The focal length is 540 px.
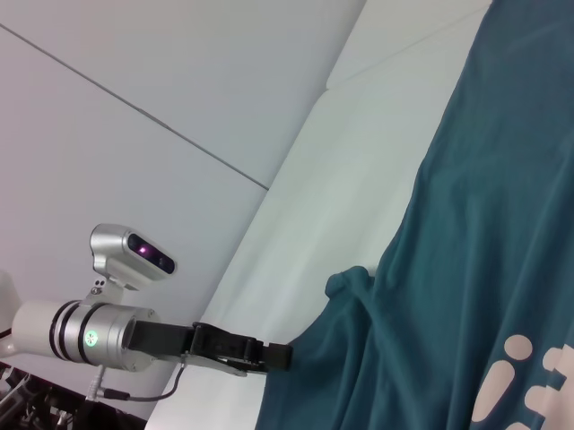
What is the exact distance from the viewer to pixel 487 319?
1.070ft

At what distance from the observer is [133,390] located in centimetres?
82.9

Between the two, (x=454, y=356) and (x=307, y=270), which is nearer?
(x=454, y=356)

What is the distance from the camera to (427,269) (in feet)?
1.301

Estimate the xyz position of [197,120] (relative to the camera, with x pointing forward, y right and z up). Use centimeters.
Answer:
(82.4, -14.3, 14.6)

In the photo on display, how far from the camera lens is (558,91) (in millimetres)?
377

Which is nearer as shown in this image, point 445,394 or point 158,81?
point 445,394

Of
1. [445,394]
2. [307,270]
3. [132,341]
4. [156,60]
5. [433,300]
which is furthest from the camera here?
[156,60]

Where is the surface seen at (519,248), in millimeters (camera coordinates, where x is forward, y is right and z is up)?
(333, 138, -19)

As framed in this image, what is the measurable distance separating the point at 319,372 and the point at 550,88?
10.98 inches

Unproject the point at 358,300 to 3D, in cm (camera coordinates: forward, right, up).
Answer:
(44.7, 5.4, -6.9)

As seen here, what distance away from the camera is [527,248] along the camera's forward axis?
328 mm

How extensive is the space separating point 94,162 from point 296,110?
12.67 inches

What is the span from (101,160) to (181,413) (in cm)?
36.4

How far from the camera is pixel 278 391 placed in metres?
0.503

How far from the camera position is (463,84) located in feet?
1.615

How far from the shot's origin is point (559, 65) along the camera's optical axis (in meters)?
0.390

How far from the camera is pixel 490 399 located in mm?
294

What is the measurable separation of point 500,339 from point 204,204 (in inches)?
23.28

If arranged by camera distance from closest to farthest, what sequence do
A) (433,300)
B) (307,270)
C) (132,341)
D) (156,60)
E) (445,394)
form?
1. (445,394)
2. (433,300)
3. (132,341)
4. (307,270)
5. (156,60)

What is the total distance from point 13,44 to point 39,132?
118 millimetres

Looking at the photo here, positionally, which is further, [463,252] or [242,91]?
[242,91]

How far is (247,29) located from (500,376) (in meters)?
0.691
